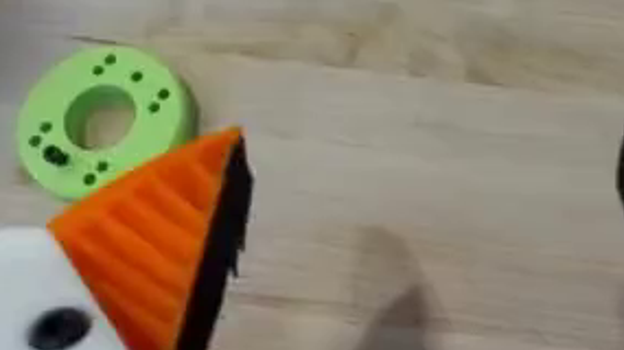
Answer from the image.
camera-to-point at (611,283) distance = 15 inches
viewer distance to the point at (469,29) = 18 inches
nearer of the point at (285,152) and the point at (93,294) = the point at (93,294)
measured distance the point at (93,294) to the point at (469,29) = 12 inches
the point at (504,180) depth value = 16 inches
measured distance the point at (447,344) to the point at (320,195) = 4 inches
